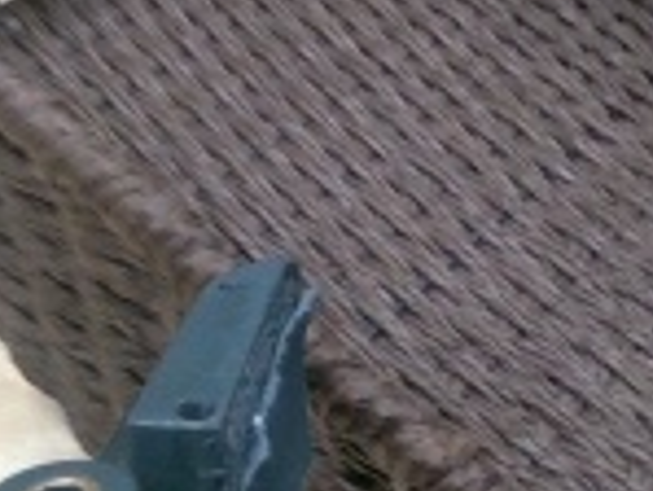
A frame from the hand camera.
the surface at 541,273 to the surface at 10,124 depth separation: 10.2 cm
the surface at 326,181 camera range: 26.9 cm
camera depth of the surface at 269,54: 31.0 cm
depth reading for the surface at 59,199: 14.7 cm
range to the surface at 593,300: 24.1 cm
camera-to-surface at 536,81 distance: 29.5 cm
